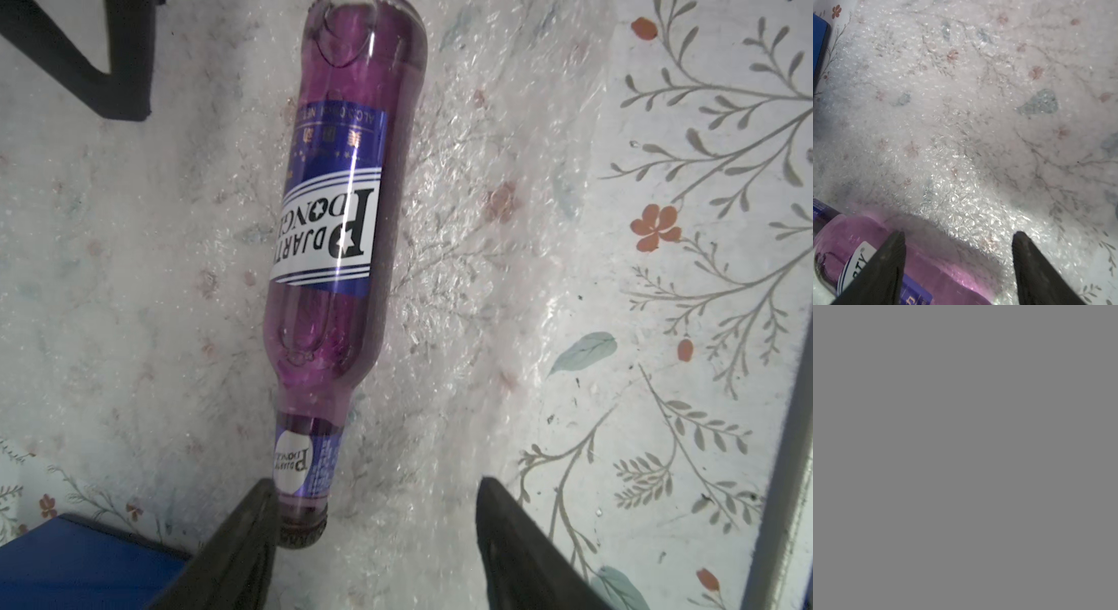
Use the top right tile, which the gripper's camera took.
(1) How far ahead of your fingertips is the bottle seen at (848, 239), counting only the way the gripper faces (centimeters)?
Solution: 3.3 centimeters
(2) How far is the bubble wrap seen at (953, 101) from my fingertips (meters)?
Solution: 0.116 meters
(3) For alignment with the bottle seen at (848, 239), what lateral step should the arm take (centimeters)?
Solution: 8.5 centimeters to the left
